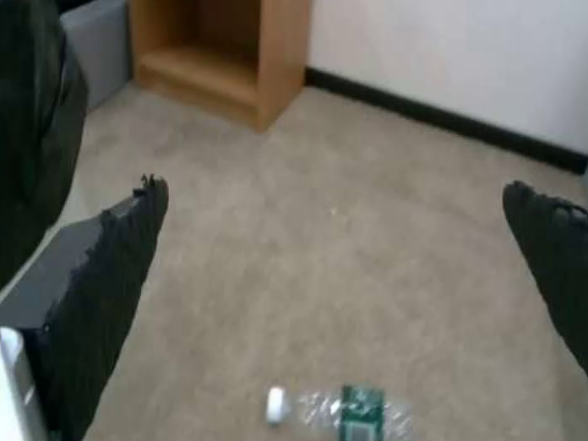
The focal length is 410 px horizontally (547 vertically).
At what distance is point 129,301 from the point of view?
0.107 m

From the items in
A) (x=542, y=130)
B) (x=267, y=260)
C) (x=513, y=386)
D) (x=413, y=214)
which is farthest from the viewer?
(x=542, y=130)

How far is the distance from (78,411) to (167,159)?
903 mm

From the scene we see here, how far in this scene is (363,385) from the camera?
60.6cm

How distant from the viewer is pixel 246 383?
58.8 centimetres

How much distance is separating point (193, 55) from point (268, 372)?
834mm

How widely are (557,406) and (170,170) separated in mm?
789

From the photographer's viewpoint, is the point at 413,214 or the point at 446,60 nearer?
the point at 413,214

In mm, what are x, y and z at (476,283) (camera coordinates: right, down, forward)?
(349, 89, 781)

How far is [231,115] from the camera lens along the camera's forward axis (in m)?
1.086

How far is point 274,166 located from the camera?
0.971 meters

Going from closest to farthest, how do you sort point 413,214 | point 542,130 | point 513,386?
point 513,386
point 413,214
point 542,130

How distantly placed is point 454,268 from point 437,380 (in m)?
0.230

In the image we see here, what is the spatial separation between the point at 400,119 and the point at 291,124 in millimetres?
342

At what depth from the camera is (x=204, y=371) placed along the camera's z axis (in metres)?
0.595

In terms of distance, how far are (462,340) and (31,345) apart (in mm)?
702

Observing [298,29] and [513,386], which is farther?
[298,29]

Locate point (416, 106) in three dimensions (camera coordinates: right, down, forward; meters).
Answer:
(0.366, -0.258, 1.216)

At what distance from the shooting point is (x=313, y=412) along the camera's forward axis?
56.9 centimetres

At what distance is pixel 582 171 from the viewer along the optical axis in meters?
1.104

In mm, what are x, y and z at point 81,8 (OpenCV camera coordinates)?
(-516, -389, 996)

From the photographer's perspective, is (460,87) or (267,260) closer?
(267,260)

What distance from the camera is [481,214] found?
3.080 feet
